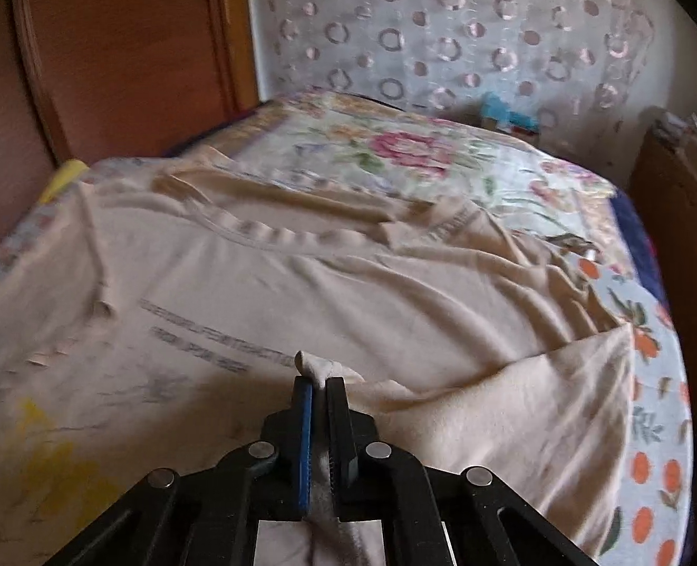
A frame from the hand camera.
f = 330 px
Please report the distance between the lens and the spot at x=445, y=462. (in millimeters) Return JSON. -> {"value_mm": 101}
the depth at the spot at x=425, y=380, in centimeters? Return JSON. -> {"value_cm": 13.0}
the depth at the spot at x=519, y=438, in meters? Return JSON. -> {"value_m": 0.110}
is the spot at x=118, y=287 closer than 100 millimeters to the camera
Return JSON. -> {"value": false}
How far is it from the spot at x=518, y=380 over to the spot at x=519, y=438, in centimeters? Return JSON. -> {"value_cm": 2.6}
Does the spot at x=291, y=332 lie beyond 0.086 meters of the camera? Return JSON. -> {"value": true}
